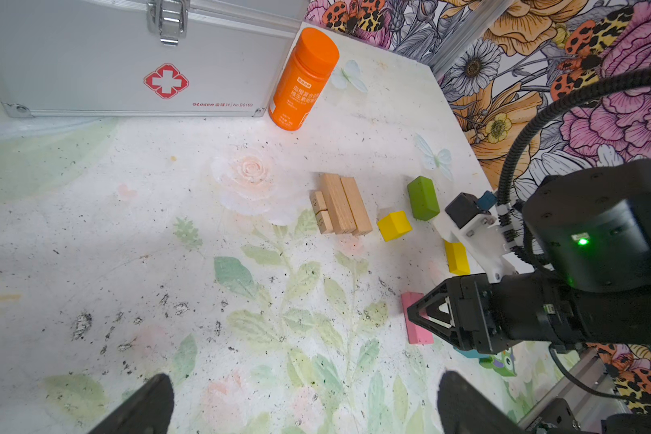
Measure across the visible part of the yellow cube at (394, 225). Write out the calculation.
Physical size ≈ 4.0 cm
Edge pixels: (380, 232), (407, 219)
Size in the image = √((407 - 380)² + (232 - 219)²) = 30 px
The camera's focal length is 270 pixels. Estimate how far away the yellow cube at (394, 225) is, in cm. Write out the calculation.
Depth = focal length · physical size / size in the image = 270 · 4.0 / 30 = 36.0 cm
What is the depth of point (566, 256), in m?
0.176
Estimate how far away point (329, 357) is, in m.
0.292
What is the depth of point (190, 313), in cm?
24.8
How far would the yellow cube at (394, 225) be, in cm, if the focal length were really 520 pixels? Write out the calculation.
Depth = focal length · physical size / size in the image = 520 · 4.0 / 30 = 69.3 cm
